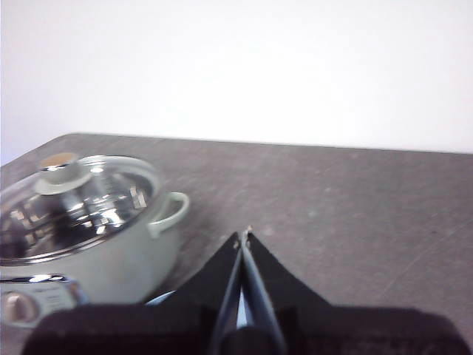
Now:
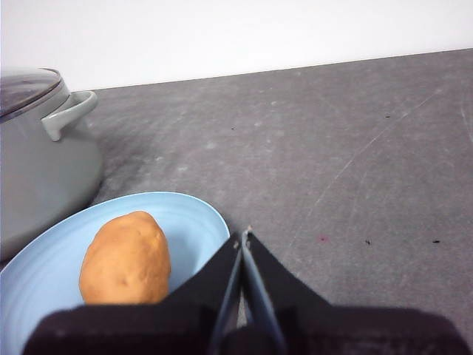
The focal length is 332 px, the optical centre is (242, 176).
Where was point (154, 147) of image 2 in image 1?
[219, 222]
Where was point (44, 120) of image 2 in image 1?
[150, 225]
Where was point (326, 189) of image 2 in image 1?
hidden
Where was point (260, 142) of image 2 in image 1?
[312, 237]
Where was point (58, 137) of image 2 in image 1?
[157, 237]
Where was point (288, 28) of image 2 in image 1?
[350, 113]
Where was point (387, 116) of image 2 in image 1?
[433, 232]
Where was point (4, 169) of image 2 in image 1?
[118, 265]
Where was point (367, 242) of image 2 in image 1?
out of view
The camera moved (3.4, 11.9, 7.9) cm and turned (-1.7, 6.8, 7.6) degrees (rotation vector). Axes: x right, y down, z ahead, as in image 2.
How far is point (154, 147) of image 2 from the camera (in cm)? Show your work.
In image 1: (219, 222)
Lens distortion: small
Corrected for the turn = (219, 222) rotated by (1.7, -6.8, -7.6) degrees = (185, 218)
Parallax in y = 218 - 147 = 71 px
Pixels from centre = 218 - 176 = 42 px
Depth = (focal length * move down - pixels from centre * move ahead) / parallax = (332 * 11.9 - 42 * 7.9) / 71 = (3950.8 - 331.8) / 71 = 3619 / 71 = 51.0 cm
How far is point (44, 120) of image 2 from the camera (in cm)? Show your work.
In image 1: (150, 225)
Lens distortion: small
Corrected for the turn = (150, 225) rotated by (1.7, -6.8, -7.6) degrees = (114, 232)
Parallax in y = 232 - 120 = 112 px
Pixels from centre = 232 - 176 = 56 px
Depth = (focal length * move down - pixels from centre * move ahead) / parallax = (332 * 11.9 - 56 * 7.9) / 112 = (3950.8 - 442.4) / 112 = 3508.4 / 112 = 31.3 cm
